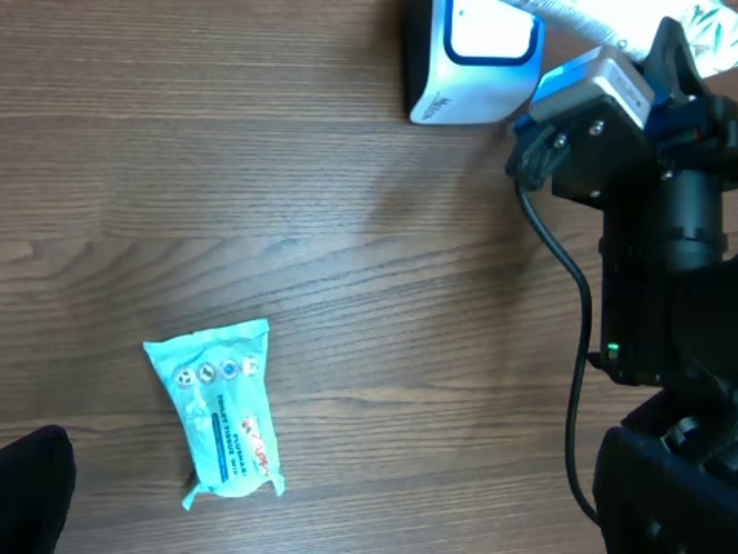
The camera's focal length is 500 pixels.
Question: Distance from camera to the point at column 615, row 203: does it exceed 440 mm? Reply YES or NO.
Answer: NO

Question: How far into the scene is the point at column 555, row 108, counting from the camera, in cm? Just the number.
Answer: 25

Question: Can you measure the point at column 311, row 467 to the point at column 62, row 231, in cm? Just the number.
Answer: 25

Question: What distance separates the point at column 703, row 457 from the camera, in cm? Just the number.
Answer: 26

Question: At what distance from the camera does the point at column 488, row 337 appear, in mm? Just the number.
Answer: 428

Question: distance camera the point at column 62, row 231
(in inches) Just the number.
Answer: 13

